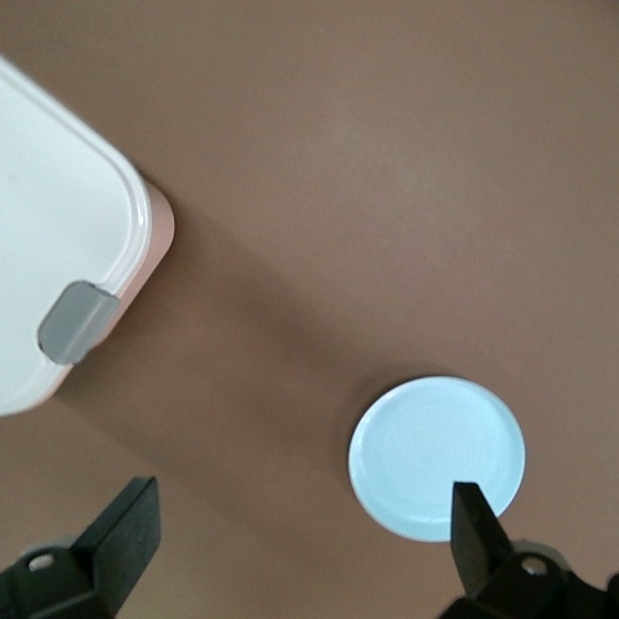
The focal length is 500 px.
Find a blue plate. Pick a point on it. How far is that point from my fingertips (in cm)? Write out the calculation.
Where the fingertips would meet: pixel (309, 493), depth ~ 16.4 cm
Blue plate: pixel (439, 454), depth ~ 53.9 cm
Ahead = object depth - fingertip depth = 53.9 - 16.4 = 37.5 cm
Right of the fingertips ~ 11.5 cm
Down from the fingertips ~ 9.5 cm
Total distance = sqrt(ahead**2 + right**2 + down**2) = sqrt(37.5**2 + 11.5**2 + 9.5**2) = 40.4 cm
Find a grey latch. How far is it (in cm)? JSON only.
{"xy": [72, 324], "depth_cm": 36.2}
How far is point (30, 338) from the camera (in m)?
0.37
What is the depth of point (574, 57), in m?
0.48
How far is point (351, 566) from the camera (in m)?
0.56
